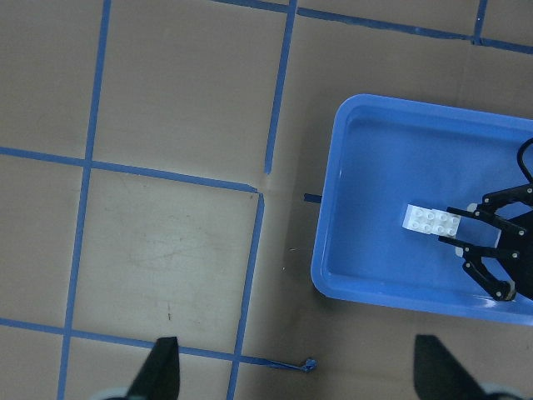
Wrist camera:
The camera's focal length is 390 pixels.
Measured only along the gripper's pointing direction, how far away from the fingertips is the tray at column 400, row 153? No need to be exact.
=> approximately 37 cm
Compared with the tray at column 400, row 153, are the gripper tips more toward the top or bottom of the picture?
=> bottom
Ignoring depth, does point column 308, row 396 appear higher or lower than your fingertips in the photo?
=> lower
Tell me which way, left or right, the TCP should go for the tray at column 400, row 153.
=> right
